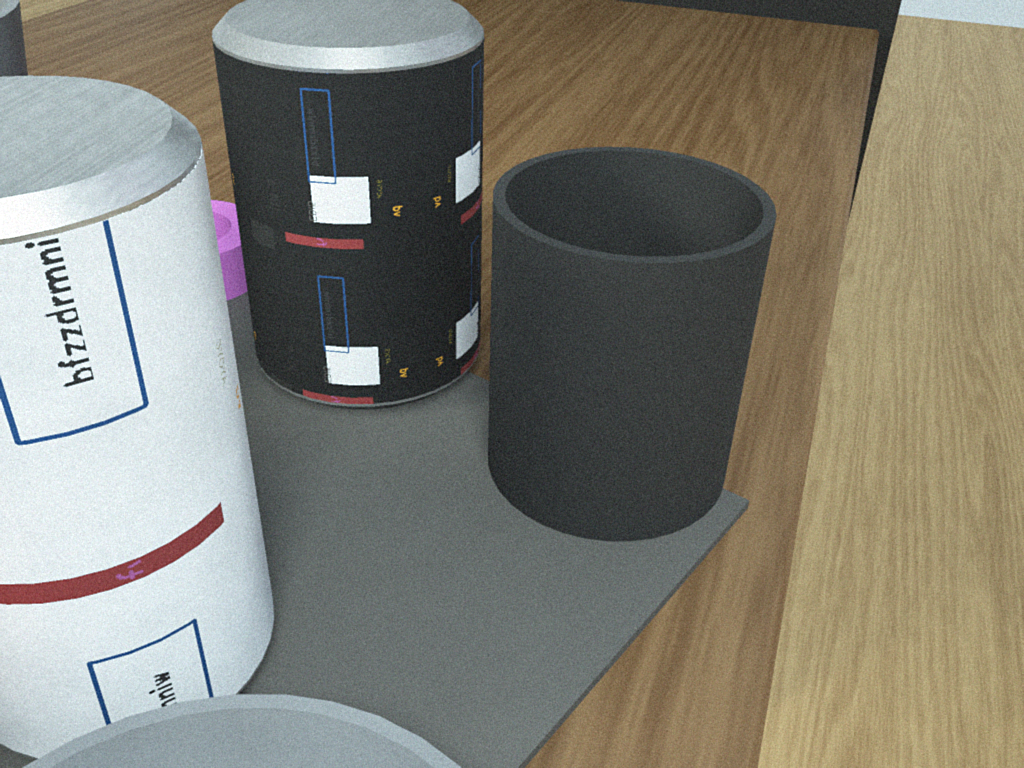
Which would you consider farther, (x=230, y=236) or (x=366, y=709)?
(x=230, y=236)

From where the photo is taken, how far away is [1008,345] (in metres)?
1.928

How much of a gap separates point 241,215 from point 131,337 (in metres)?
0.137

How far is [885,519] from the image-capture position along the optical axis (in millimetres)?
1494

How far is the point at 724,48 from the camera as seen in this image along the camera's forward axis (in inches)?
26.08

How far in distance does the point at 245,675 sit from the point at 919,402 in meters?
1.734

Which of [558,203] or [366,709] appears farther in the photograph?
[558,203]

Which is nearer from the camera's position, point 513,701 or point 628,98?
point 513,701

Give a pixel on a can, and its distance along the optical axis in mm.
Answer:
[357,191], 259 mm

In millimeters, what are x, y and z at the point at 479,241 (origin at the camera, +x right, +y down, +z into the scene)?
(-10, -44, 301)

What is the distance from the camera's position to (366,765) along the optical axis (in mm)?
174

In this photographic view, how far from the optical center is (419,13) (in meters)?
0.272

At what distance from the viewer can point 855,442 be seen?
1.653 metres

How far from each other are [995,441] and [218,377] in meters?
1.729

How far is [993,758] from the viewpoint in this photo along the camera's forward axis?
45.37 inches

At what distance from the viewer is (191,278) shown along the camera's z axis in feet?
0.532

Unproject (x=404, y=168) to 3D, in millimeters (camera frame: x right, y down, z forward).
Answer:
(-28, -57, 260)

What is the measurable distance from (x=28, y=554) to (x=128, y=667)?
3.3 cm
